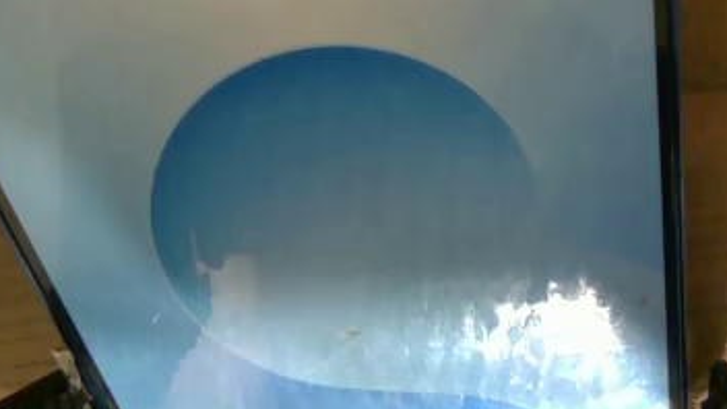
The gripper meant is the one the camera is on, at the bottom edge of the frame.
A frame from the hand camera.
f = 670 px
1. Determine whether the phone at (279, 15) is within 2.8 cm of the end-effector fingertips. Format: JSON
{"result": false}
